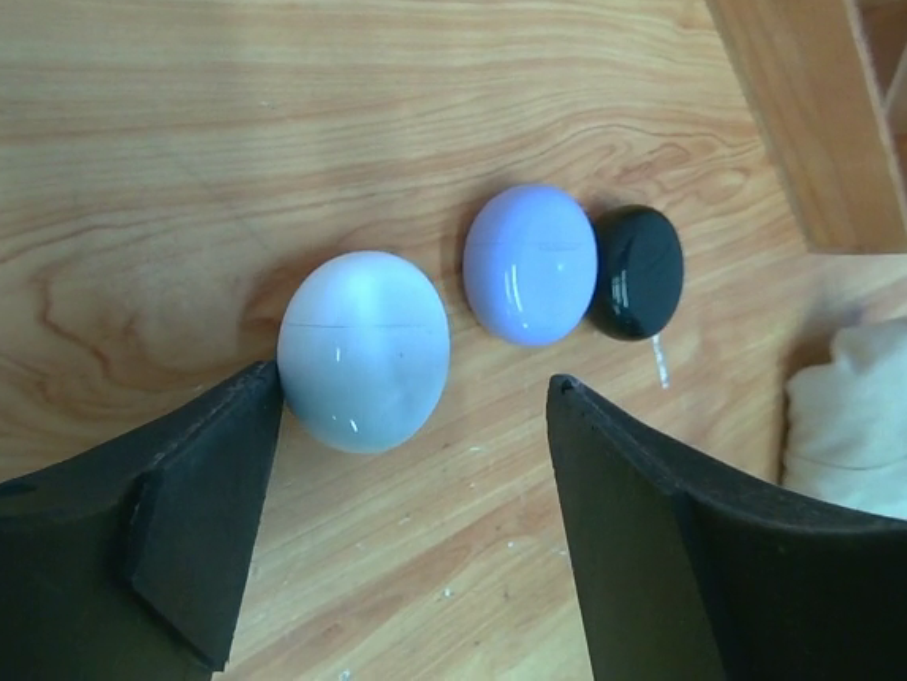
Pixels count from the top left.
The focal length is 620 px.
For alignment with the beige cloth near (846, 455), the direction of travel is right.
